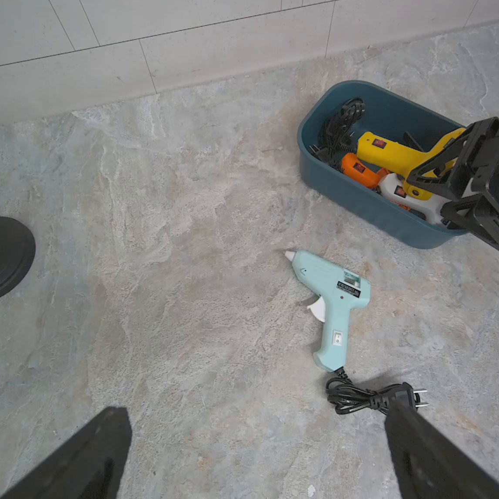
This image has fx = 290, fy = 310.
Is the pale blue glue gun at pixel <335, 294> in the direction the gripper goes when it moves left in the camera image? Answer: no
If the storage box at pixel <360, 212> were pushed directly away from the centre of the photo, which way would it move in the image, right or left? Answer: right
